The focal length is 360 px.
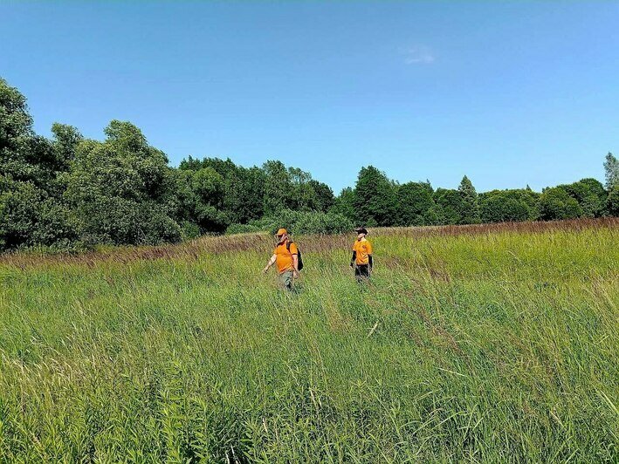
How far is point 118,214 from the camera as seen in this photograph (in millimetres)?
22719

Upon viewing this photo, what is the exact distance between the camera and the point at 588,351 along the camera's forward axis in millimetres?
3078

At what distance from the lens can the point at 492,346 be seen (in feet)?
11.2

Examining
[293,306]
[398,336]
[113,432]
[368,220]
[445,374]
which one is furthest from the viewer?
[368,220]

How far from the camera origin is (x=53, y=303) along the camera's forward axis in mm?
6934

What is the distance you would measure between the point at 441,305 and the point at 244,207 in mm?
63759

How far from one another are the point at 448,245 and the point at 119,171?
21.6m

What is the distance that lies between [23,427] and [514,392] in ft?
10.4

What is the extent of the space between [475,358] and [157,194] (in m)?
29.2

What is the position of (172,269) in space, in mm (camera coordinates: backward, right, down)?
(-10703, -4029, 1116)

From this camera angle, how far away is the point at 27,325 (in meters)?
5.38

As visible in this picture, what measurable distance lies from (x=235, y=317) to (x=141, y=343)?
138 centimetres

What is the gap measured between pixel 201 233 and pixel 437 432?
176 feet

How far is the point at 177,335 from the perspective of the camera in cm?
436

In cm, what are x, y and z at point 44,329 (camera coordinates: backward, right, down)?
(-517, -377, 138)

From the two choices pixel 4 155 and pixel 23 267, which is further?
pixel 4 155

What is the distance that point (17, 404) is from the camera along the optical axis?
2711 millimetres

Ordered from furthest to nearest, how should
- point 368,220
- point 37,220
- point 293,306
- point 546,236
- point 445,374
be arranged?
point 368,220
point 37,220
point 546,236
point 293,306
point 445,374

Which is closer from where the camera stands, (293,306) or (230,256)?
(293,306)

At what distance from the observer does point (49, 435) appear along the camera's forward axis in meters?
2.07

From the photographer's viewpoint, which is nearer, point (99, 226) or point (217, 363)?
point (217, 363)

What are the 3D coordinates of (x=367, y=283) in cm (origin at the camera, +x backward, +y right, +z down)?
(-613, 98, 86)

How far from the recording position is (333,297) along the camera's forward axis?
225 inches
